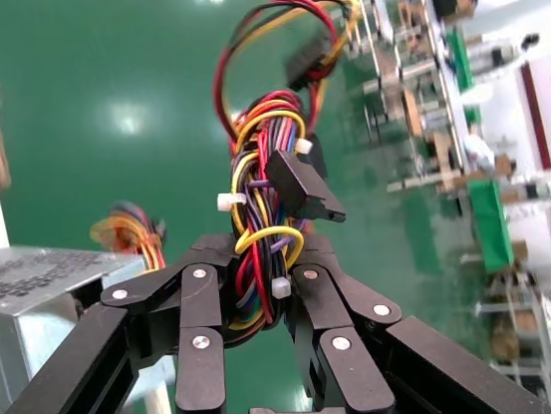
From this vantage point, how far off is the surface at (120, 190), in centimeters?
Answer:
177.7
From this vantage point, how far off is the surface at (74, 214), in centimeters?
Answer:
158.5
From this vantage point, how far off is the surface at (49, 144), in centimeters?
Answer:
155.0
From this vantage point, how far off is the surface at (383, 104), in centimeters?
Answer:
441.0
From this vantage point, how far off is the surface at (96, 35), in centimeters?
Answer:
180.9
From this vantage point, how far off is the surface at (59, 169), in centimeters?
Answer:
156.6
